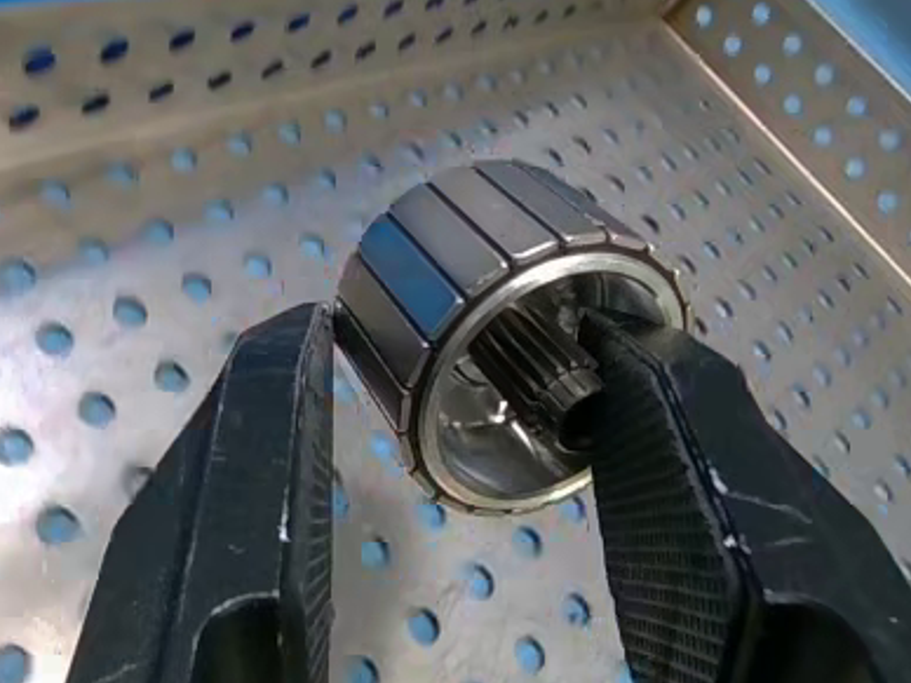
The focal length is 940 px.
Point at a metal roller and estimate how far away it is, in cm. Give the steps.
Location: (468, 287)
Edge pixels: (406, 467), (580, 194)
Span in the image = √((580 − 406)² + (467 − 194)²) = 324 px
Real span ≈ 3.4 cm
Depth = focal length × real span / span in the image = 940 × 3.4 / 324 = 9.9 cm
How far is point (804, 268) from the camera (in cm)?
27.8
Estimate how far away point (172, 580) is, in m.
0.06
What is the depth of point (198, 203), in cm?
19.2
